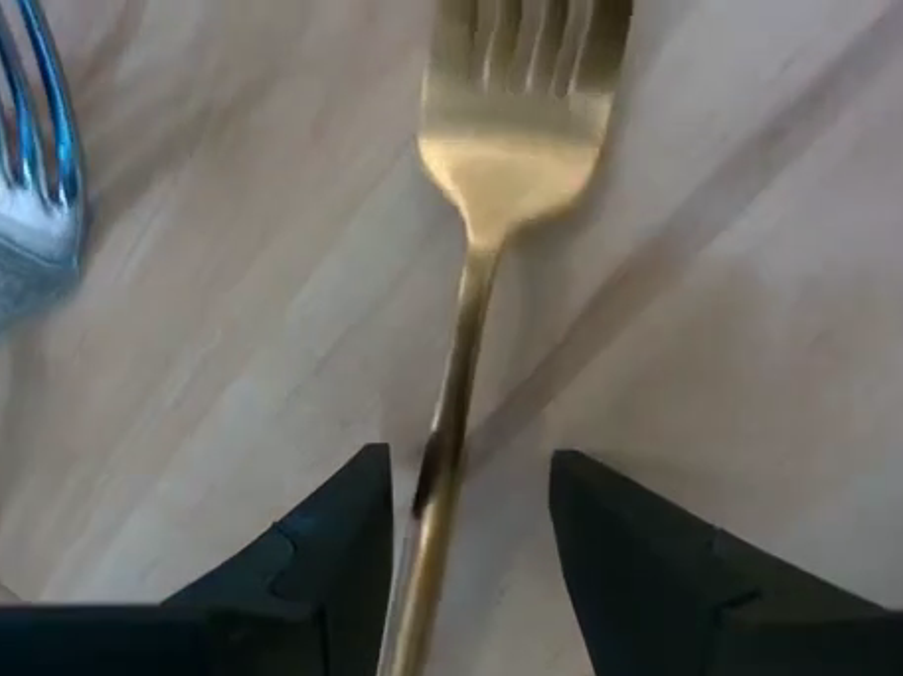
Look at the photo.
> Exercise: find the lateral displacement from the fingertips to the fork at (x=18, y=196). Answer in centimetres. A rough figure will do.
8 to the left
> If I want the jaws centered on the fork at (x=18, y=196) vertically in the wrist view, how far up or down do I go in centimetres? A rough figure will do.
4 up
